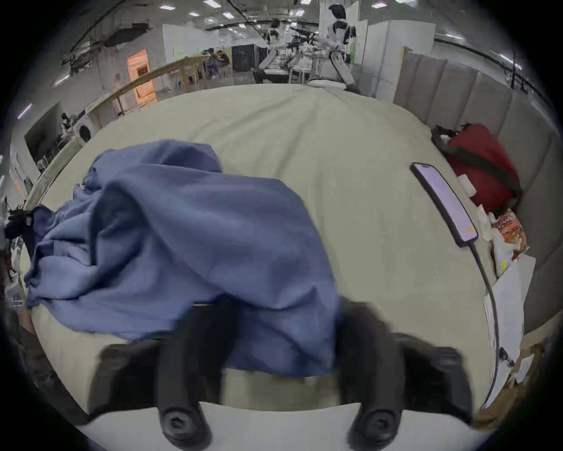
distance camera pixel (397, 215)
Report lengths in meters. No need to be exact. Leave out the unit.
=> 0.16
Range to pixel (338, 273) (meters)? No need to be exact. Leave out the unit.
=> 0.12
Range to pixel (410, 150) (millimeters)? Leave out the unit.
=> 257
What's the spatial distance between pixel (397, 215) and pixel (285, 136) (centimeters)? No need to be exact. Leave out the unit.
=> 20
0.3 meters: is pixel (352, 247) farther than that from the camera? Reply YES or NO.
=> NO
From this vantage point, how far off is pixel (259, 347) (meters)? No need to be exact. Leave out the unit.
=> 0.08
